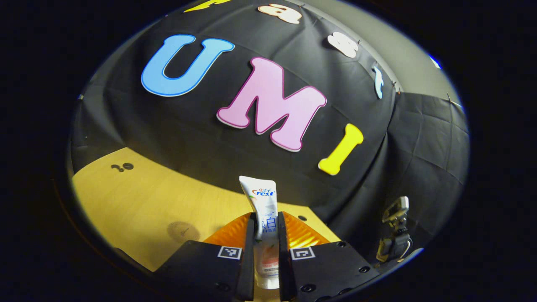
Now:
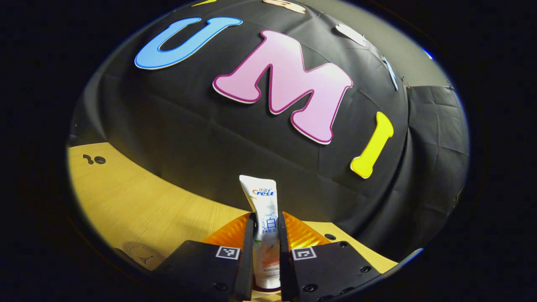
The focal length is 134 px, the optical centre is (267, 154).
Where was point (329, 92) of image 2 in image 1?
[302, 113]
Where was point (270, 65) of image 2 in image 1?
[257, 97]
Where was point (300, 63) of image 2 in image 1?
[280, 91]
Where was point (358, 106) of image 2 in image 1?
[329, 120]
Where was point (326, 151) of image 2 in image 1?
[297, 155]
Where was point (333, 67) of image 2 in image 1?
[310, 90]
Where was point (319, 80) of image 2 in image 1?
[295, 104]
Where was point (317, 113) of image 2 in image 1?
[290, 130]
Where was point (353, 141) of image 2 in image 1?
[321, 148]
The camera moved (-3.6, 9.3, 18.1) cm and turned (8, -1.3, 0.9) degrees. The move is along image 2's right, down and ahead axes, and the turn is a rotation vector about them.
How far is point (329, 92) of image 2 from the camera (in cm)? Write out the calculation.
Match in image 1: (302, 113)
Lens distortion: too large to triangulate
Depth ≈ 32.8 cm
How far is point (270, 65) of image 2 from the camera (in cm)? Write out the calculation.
Match in image 1: (257, 97)
Lens distortion: too large to triangulate
Depth ≈ 27.0 cm
